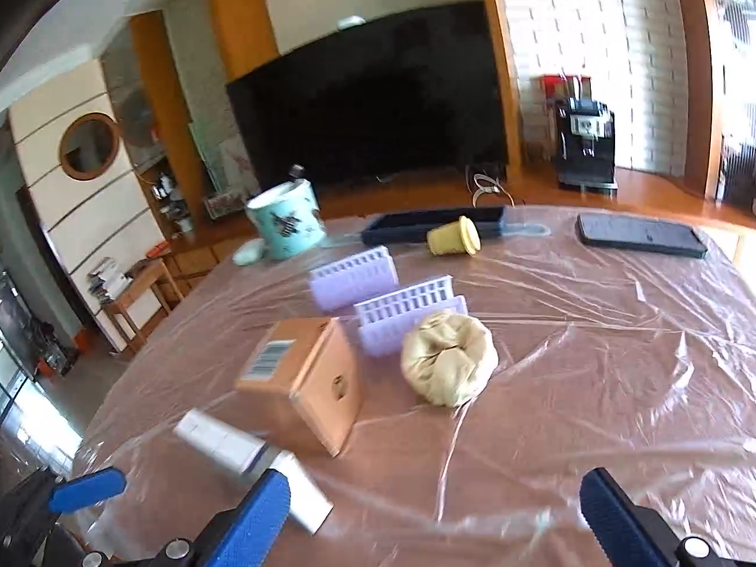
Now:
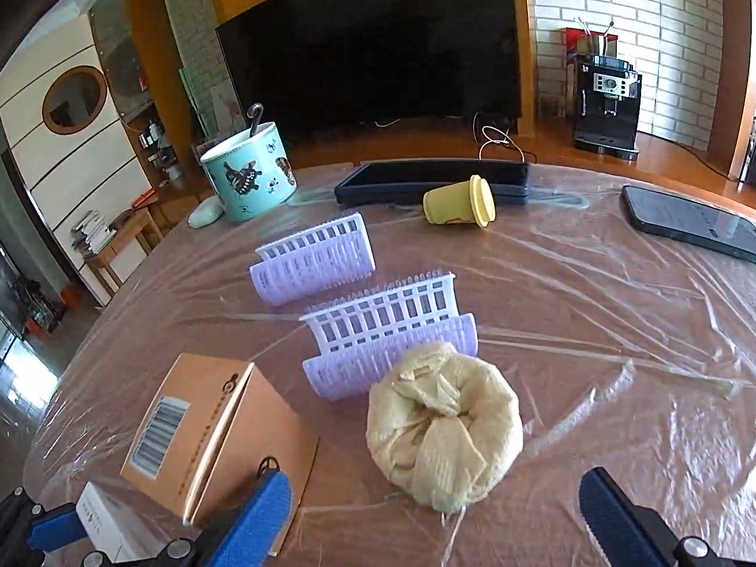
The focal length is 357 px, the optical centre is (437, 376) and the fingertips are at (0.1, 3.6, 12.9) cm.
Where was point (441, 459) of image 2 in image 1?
[447, 368]
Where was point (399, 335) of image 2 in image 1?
[419, 312]
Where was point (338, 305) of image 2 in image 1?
[376, 297]
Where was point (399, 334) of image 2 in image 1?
[418, 311]
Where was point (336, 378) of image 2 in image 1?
[378, 341]
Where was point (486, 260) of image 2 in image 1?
[474, 275]
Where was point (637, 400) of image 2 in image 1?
[578, 345]
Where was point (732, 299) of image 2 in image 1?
[661, 282]
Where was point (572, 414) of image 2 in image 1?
[532, 355]
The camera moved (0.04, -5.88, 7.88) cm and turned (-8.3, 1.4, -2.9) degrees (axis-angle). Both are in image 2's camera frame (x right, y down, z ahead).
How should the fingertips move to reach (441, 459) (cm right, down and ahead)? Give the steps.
In image 1: (447, 368)
Lens distortion: small
Without the rotation = (447, 368) rotated by (8.3, -1.4, 2.9) degrees = (440, 316)
Shift in y = 316 - 459 = -143 px
Pixels from centre = 316 - 376 = -60 px
Depth = (focal length * move down - pixels from centre * move ahead) / shift = (357 * (-5.88) - (-60) * 7.88) / (-143) = (-2099.16 - (-472.8)) / (-143) = -1626.36 / (-143) = 11.4 cm
Right of the camera = (x - centre x) * depth / focal length = (441 - 437) * 11.4 / 357 = 0.1 cm
Down from the camera = (y - centre y) * depth / focal length = (459 - 376) * 11.4 / 357 = 2.7 cm
Offset = (right, down, depth) - fingertips = (0.1, 2.7, 11.4) - (0.1, 3.6, 12.9) = (0.0, -0.9, -1.5) cm
Is that point where the fingertips would close? maybe
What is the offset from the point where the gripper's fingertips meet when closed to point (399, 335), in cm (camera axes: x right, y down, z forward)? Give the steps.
In image 1: (419, 312)
Lens distortion: small
Without the rotation = (419, 312) rotated by (8.3, -1.4, 2.9) degrees = (414, 256)
Shift in y = 256 - 335 = -79 px
Pixels from centre = 256 - 376 = -120 px
Depth = (focal length * move down - pixels from centre * move ahead) / shift = (357 * (-5.88) - (-120) * 7.88) / (-79) = (-2099.16 - (-945.6)) / (-79) = -1153.56 / (-79) = 14.6 cm
Right of the camera = (x - centre x) * depth / focal length = (399 - 437) * 14.6 / 357 = -1.6 cm
Down from the camera = (y - centre y) * depth / focal length = (335 - 376) * 14.6 / 357 = -1.7 cm
Offset = (right, down, depth) - fingertips = (-1.6, -1.7, 14.6) - (0.1, 3.6, 12.9) = (-1.7, -5.3, 1.7) cm
Is that point where the fingertips would close? no
